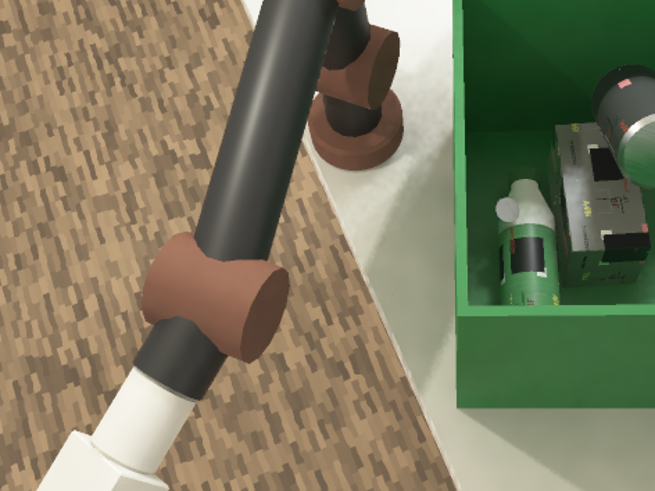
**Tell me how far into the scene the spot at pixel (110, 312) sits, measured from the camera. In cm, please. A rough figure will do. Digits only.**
184

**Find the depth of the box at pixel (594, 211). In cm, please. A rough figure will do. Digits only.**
79

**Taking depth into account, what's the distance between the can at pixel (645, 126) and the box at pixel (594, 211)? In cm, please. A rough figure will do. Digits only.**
12

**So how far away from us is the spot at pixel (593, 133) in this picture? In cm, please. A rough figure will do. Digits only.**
83

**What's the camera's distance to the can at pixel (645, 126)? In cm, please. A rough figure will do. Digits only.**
69

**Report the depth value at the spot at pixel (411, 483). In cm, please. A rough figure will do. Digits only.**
161

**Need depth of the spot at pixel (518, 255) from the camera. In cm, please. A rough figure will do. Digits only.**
81

